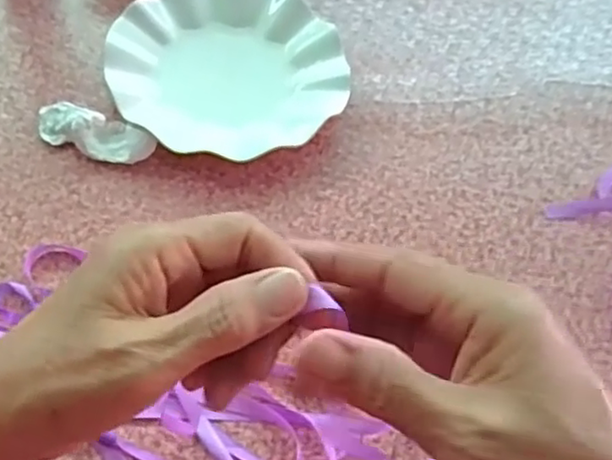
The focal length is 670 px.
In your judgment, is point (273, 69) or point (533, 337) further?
point (273, 69)

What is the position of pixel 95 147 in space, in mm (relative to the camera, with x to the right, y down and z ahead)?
(-152, -60, 469)

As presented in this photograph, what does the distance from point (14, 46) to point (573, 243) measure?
0.453 metres

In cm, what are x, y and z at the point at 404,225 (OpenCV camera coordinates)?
(6.8, -0.3, 49.1)

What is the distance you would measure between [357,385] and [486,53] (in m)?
0.446

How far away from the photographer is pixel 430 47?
1.952 feet

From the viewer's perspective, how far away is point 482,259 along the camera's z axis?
489 millimetres

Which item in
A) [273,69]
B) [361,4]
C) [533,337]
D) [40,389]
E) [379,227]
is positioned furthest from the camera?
[361,4]

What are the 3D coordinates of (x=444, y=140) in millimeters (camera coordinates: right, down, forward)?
(104, -68, 541)

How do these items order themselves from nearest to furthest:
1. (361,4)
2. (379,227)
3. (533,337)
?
(533,337)
(379,227)
(361,4)

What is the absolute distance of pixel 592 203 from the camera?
523 millimetres

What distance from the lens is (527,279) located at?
1.593 feet

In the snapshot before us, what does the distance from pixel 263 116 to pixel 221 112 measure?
0.033 metres

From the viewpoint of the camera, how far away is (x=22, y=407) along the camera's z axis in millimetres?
205

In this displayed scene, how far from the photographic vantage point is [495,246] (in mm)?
496

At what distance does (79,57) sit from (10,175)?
0.126m

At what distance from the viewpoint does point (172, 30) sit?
1.772ft

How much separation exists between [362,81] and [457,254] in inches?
6.50

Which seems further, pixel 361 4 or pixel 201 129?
pixel 361 4

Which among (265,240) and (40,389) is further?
(265,240)

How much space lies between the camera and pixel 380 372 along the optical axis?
22.4 cm

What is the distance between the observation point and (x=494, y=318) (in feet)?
0.753

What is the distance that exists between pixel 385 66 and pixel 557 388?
1.296ft
